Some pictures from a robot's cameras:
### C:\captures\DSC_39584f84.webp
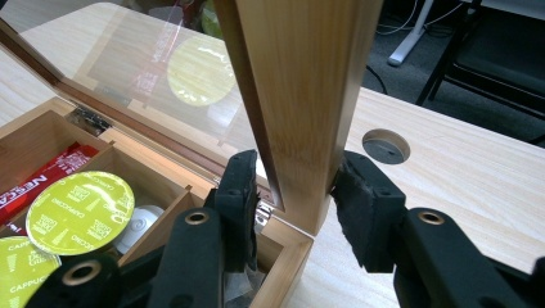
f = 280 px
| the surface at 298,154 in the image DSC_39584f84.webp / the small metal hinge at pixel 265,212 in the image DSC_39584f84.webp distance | 0.088 meters |
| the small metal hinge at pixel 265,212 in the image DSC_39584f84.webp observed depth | 0.161 meters |
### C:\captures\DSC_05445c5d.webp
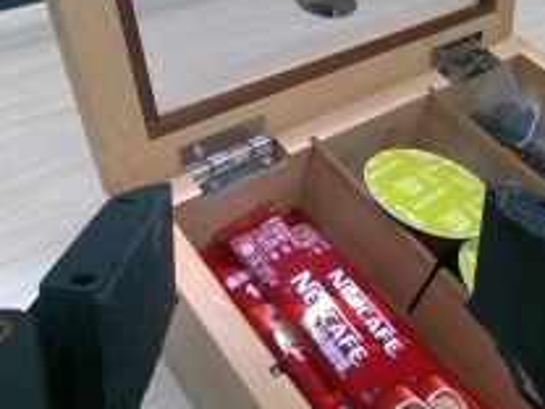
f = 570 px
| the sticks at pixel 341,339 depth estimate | 0.192 meters |
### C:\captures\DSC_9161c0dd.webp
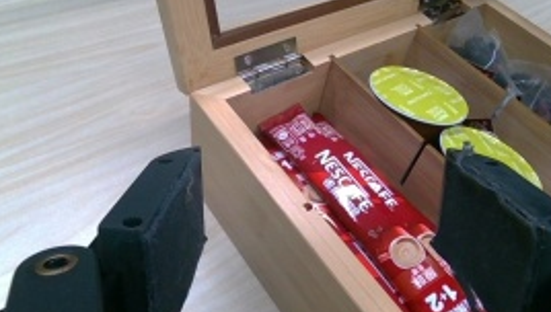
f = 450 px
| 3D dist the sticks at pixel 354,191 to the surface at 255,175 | 0.050 meters |
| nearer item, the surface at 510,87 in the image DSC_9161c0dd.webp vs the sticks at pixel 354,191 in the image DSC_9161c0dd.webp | The sticks at pixel 354,191 in the image DSC_9161c0dd.webp |
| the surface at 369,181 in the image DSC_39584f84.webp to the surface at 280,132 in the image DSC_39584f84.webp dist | 0.029 meters |
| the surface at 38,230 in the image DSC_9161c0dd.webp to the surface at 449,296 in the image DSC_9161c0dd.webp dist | 0.205 meters |
